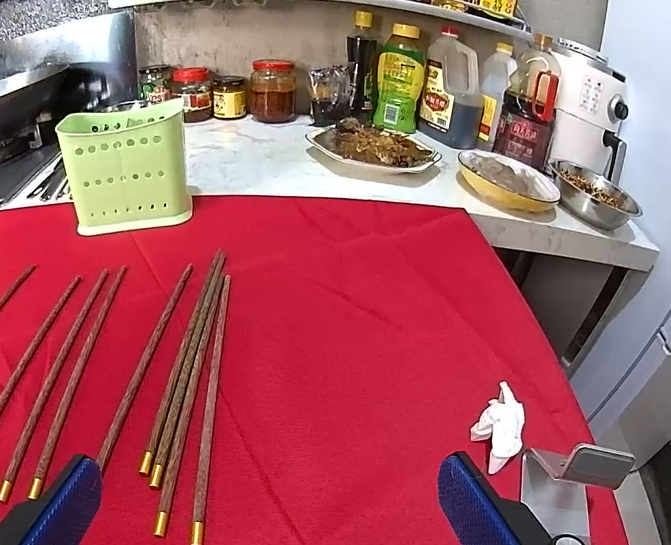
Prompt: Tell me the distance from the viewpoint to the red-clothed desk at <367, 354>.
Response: 34.6 cm

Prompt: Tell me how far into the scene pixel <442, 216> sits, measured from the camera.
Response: 56.3 cm

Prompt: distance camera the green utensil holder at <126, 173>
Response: 41.8 cm

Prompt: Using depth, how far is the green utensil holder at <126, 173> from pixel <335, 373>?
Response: 31.4 cm

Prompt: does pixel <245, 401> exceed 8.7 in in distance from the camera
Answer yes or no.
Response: yes

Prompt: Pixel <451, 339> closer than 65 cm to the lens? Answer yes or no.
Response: yes

